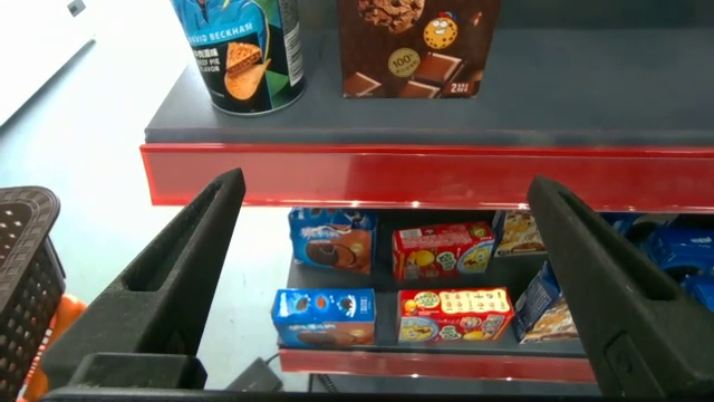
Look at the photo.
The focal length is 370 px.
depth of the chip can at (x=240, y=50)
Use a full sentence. Measured from the camera, the chip can at (x=240, y=50) is 19.8cm away.
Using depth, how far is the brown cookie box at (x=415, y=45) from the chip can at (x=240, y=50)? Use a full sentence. The straight-line distance between the brown cookie box at (x=415, y=45) and the chip can at (x=240, y=50) is 9.7cm.
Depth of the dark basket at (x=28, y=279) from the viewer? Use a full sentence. The distance from the camera to the dark basket at (x=28, y=279) comes out to 25.1cm.
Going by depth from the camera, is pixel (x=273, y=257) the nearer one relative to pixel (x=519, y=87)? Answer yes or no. no
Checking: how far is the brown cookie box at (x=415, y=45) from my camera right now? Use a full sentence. The camera sees the brown cookie box at (x=415, y=45) at a depth of 20.5cm.
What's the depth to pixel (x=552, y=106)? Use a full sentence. Relative to the camera, pixel (x=552, y=106) sits at a depth of 22.2cm.
